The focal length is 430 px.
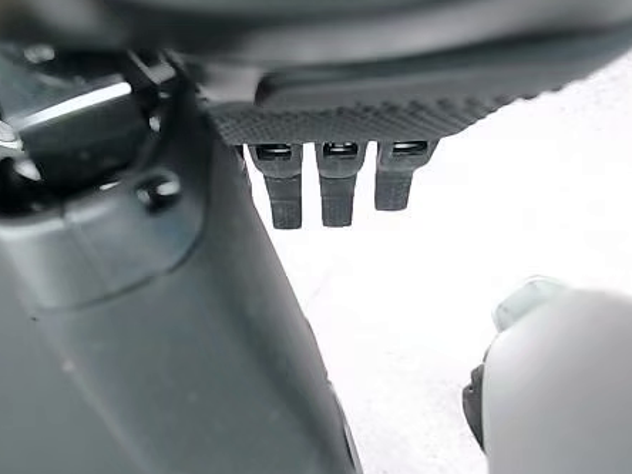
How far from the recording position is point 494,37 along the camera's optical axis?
0.053 meters

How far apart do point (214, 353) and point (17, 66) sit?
41 mm

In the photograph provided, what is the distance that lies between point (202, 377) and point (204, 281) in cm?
1.4

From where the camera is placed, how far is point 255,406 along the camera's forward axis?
60 mm

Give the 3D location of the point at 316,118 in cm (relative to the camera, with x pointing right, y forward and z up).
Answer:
(0.0, 7.9, 2.1)

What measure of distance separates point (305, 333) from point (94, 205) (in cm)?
3.8

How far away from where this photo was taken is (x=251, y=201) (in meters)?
0.064

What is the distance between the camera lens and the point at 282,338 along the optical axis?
63mm

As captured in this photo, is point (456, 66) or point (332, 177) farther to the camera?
point (332, 177)

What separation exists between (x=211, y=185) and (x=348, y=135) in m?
0.040

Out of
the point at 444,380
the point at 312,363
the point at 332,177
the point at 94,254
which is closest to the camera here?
the point at 94,254

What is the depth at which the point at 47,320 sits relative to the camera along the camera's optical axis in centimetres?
5.1

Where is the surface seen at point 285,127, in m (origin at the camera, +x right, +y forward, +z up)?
(-0.006, 0.084, 0.021)

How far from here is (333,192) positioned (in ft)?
0.551

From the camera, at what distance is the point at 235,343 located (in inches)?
2.22

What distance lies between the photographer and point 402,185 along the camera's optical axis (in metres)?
0.163

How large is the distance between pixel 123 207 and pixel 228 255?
0.047ft

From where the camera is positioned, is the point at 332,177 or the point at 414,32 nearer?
the point at 414,32

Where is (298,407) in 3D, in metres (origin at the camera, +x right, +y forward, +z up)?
(-0.003, 0.065, -0.027)

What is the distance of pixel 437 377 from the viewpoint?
50.9 cm

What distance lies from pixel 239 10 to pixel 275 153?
0.082 m

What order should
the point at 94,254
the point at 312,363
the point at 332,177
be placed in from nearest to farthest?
1. the point at 94,254
2. the point at 312,363
3. the point at 332,177

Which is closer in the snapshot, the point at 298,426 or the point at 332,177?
the point at 298,426
